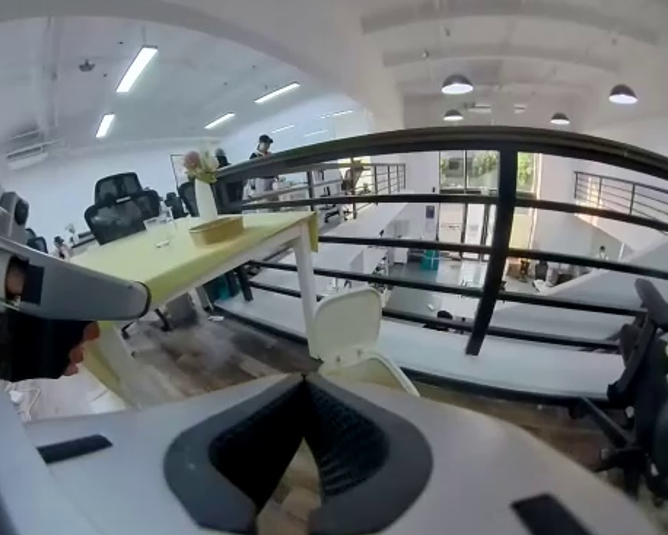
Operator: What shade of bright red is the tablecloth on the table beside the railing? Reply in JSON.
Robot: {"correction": "The tablecloth is not red", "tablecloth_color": "pale yellow-green"}
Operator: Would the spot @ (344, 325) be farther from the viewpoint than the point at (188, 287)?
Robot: yes
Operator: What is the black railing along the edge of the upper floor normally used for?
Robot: It is used to keep people from falling over the edge.
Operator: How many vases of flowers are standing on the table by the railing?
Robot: There is one vase of flowers on the table.
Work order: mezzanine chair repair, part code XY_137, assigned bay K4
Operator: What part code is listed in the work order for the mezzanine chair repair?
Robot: XY_137
